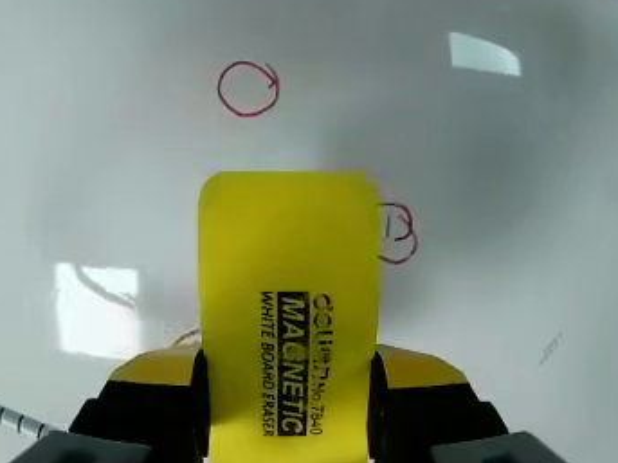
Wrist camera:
Report the depth value at the spot at pixel (175, 224). Reply in plain English.
Answer: The distance between the lens and the spot at pixel (175, 224) is 20 centimetres.
Looking at this photo, would you say the spot at pixel (280, 208) is nearer to the camera than the spot at pixel (496, 67)? Yes or no?
Answer: yes
Next: the spot at pixel (350, 63) or the spot at pixel (229, 290), which is closer to the camera? Reply in plain English.
Answer: Out of the spot at pixel (350, 63) and the spot at pixel (229, 290), closest to the camera is the spot at pixel (229, 290).
Say how far the spot at pixel (350, 63) is from the spot at pixel (229, 290). Reply in plain English.
Answer: The straight-line distance between the spot at pixel (350, 63) and the spot at pixel (229, 290) is 17 centimetres.
Along the viewing direction, how far away is the spot at pixel (536, 242)? Reply in plain English.
Answer: Seen from the camera, the spot at pixel (536, 242) lies at a depth of 23 centimetres.
